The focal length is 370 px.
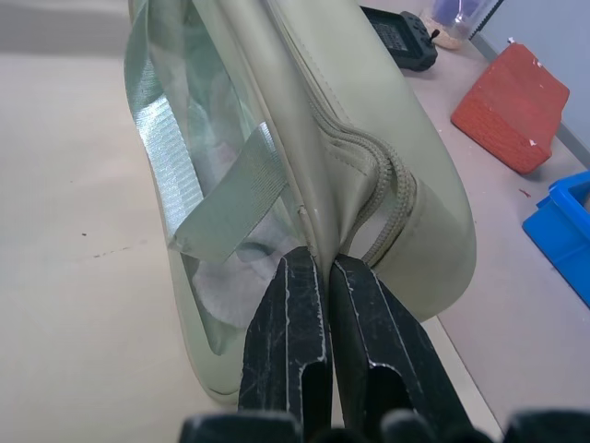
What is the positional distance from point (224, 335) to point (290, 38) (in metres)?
0.14

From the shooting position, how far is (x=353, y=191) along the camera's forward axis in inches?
3.80

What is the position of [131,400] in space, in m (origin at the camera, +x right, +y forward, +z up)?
(-0.080, 0.181, -0.088)

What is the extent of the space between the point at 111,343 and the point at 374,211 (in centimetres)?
16.4

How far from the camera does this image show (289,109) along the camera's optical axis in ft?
0.32

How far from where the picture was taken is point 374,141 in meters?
0.10

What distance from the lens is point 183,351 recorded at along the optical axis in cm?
20.1

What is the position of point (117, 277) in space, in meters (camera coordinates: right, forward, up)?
(-0.101, 0.212, -0.032)

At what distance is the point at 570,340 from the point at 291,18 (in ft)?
1.15

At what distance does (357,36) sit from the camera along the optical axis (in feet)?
0.46

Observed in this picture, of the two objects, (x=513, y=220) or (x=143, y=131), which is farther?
(x=513, y=220)

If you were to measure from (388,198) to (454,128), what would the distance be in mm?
413

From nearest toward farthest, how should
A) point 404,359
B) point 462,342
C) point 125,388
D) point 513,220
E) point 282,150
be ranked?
1. point 404,359
2. point 282,150
3. point 125,388
4. point 462,342
5. point 513,220

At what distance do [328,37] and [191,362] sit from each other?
17.2cm

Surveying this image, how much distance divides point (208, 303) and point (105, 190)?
11.1 cm

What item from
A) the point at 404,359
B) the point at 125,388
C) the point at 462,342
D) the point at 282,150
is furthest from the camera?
the point at 462,342

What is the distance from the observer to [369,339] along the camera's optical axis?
0.206ft

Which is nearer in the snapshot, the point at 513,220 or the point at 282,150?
the point at 282,150

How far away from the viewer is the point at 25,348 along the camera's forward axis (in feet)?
0.58

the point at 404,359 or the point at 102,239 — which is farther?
the point at 102,239

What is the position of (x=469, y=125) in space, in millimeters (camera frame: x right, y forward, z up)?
(217, 443, 119)

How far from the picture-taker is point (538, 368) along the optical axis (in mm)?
284

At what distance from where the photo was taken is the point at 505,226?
14.83 inches
